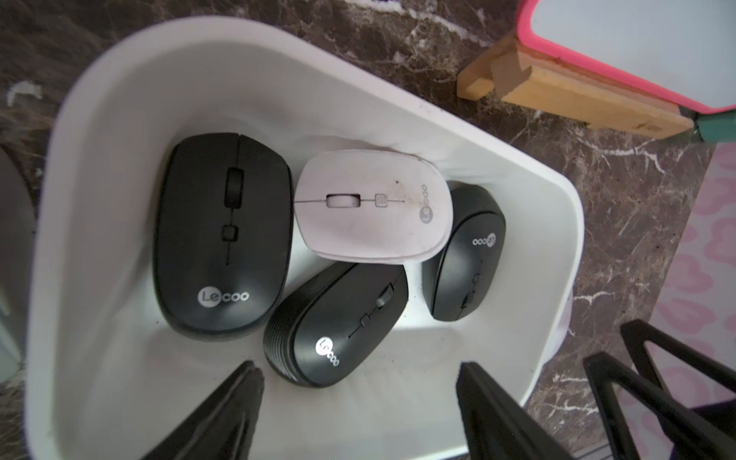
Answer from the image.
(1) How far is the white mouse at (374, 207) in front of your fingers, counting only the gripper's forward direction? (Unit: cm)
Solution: 6.2 centimeters.
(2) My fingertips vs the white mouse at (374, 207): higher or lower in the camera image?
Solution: Lower.
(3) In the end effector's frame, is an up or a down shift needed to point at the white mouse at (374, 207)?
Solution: Up.
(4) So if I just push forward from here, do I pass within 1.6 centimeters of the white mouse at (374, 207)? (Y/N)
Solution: N.
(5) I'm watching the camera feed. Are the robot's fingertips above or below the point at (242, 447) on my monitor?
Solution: Above.
